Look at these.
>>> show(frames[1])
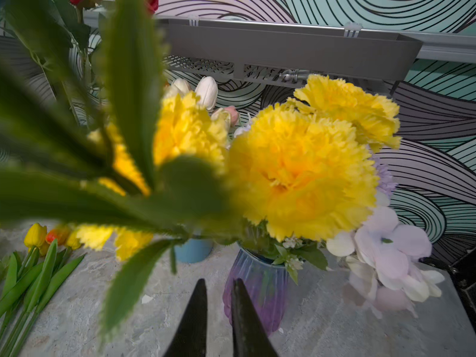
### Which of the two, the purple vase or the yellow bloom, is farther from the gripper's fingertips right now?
the purple vase

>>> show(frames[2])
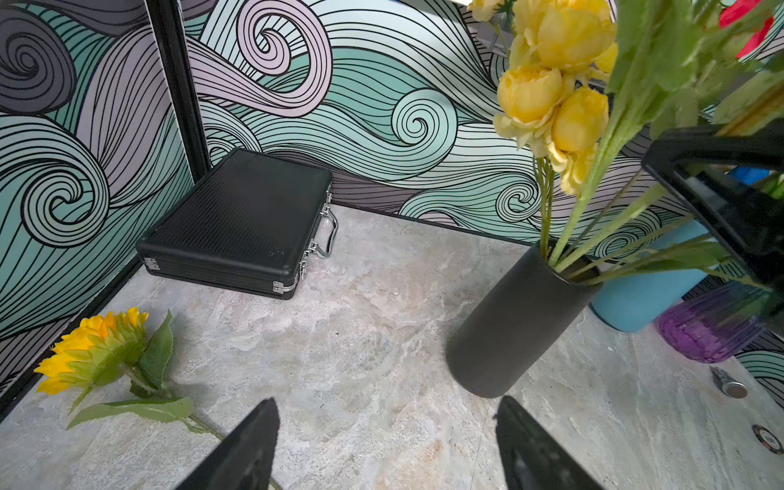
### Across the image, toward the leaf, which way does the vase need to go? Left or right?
left

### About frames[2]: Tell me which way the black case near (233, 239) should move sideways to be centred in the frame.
right

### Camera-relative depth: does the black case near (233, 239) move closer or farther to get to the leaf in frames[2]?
closer

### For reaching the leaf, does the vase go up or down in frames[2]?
down

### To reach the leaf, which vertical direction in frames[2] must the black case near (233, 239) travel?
down

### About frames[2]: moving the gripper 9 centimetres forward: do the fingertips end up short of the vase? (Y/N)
Y

